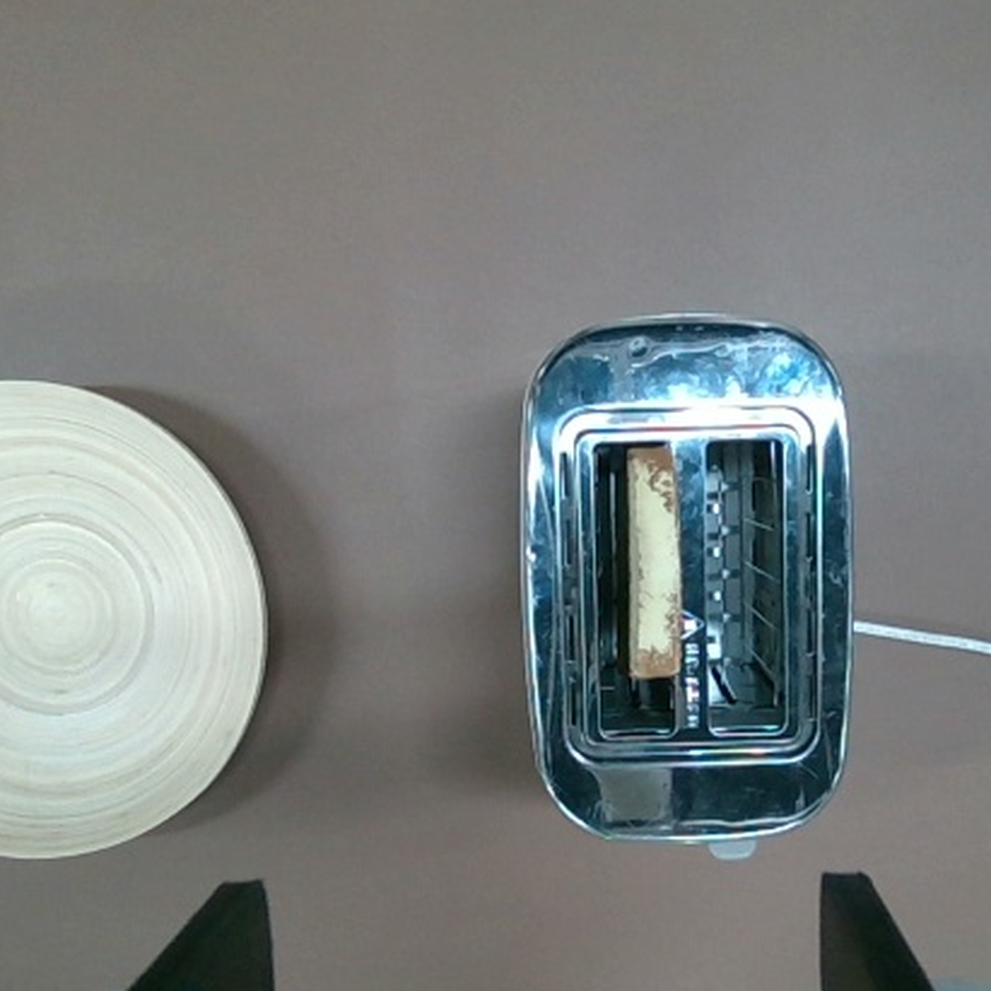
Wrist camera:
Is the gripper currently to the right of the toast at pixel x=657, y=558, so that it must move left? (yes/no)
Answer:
no
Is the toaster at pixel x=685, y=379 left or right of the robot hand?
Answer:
right
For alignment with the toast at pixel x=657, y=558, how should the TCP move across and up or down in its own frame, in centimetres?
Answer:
right 3 centimetres, up 3 centimetres
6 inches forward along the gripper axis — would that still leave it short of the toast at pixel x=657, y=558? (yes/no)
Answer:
yes
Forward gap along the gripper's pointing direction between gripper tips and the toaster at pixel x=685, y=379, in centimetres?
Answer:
28 centimetres
